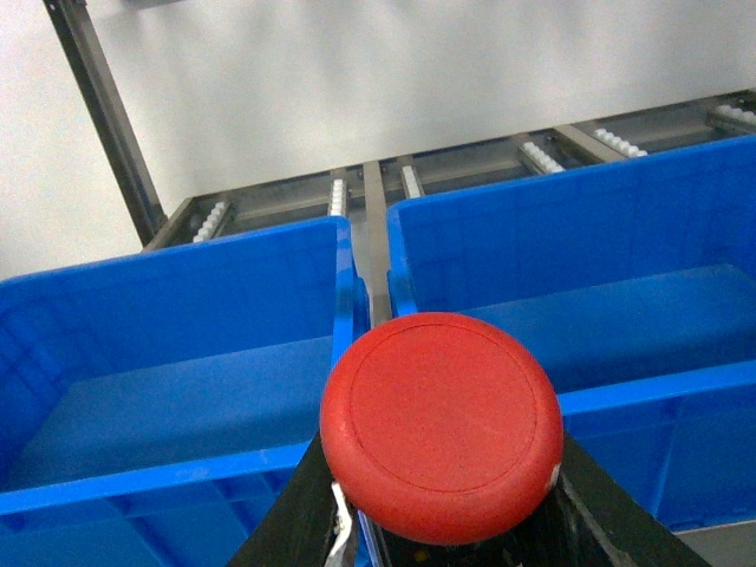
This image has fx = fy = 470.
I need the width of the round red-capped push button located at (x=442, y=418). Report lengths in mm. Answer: roughly 35 mm
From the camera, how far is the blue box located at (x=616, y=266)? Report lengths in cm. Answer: roughly 58.1 cm
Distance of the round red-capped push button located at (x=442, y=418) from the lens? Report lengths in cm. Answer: roughly 6.7 cm
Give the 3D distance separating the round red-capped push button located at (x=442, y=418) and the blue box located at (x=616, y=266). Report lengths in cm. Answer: roughly 58.6 cm
